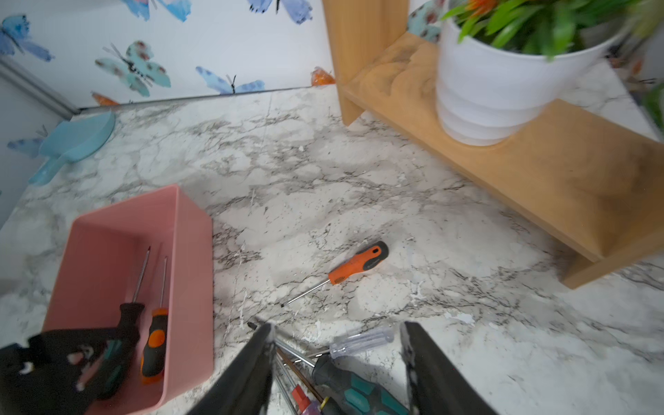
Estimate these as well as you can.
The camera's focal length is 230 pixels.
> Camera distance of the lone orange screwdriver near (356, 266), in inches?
11.5 inches
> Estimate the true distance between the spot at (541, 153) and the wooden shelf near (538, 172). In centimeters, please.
2.4 centimeters
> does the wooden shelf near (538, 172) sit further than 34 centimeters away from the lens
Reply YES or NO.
NO
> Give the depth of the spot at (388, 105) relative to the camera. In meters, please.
0.312 meters
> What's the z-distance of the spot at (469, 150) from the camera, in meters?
0.268 meters
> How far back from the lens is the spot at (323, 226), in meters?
0.339 meters
